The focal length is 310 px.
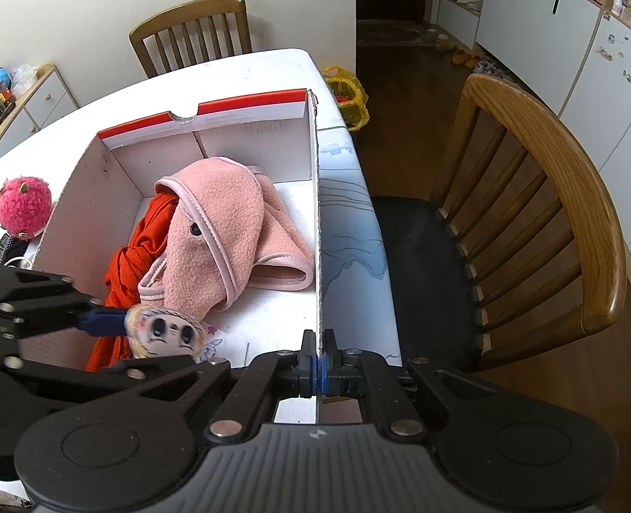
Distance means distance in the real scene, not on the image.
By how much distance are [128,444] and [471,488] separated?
0.068 metres

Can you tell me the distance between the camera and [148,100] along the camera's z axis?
1.375ft

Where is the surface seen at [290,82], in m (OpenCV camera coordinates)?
(-0.035, -0.230, 0.349)

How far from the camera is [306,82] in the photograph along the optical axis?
34.3 cm

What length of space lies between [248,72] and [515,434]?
0.487 meters

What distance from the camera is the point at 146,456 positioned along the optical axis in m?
0.043

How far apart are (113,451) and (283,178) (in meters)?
0.247

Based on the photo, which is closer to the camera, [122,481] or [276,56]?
[122,481]

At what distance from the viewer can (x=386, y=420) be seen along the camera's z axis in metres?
0.060

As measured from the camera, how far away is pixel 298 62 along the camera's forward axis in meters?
0.381

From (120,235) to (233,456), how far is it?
0.856 ft

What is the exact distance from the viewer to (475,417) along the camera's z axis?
0.187 feet

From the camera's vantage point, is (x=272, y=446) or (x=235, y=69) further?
(x=235, y=69)

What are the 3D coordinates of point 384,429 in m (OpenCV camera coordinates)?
(0.015, 0.038, 0.057)

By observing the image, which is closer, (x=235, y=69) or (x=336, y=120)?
(x=336, y=120)

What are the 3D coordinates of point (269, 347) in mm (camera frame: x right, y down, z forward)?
(-32, 62, 198)

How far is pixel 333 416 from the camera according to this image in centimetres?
16.1

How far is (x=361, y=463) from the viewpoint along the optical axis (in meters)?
0.048

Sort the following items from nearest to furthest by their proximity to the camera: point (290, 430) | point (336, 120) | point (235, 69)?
point (290, 430) → point (336, 120) → point (235, 69)

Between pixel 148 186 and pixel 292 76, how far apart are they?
0.237 m

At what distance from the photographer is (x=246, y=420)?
6.1cm

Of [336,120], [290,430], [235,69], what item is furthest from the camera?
[235,69]

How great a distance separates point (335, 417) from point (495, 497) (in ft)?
0.462
